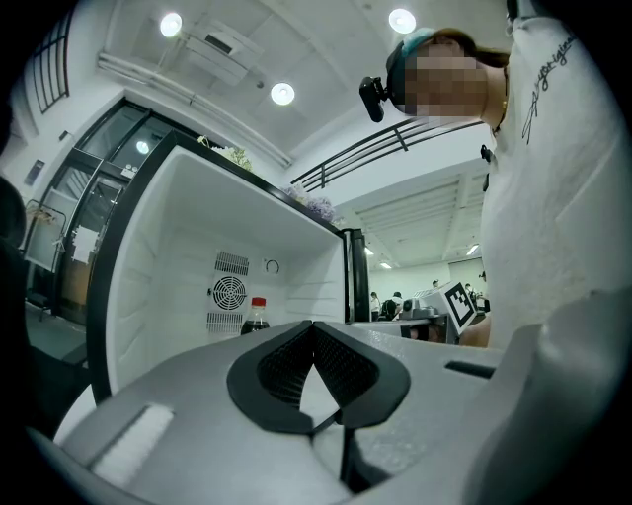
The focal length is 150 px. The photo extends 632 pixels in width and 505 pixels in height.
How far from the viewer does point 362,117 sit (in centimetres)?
270.7

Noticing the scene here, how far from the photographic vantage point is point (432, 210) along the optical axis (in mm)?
2363

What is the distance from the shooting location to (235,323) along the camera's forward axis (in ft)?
1.080

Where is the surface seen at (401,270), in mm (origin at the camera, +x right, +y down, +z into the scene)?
(3267, 757, 5179)

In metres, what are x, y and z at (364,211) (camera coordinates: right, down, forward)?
(0.926, -0.739, 2.662)

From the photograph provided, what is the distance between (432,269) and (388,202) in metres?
3.945

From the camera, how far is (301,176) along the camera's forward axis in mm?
3150

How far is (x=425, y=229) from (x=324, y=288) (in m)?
3.641

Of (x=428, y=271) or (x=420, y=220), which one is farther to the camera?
(x=428, y=271)

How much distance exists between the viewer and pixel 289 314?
1.384ft

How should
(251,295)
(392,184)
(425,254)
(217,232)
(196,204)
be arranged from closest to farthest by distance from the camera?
1. (196,204)
2. (217,232)
3. (251,295)
4. (392,184)
5. (425,254)

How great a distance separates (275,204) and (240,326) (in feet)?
1.041

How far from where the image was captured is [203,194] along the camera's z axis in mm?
194

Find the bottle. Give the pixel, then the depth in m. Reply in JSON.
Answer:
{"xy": [256, 317], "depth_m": 0.277}

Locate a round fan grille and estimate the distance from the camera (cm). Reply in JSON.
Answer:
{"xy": [228, 293], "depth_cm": 32.4}

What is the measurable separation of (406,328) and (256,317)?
0.869 ft

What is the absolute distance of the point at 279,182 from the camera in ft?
12.688

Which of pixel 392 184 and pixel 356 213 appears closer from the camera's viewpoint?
pixel 392 184

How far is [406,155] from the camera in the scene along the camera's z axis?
1.699m
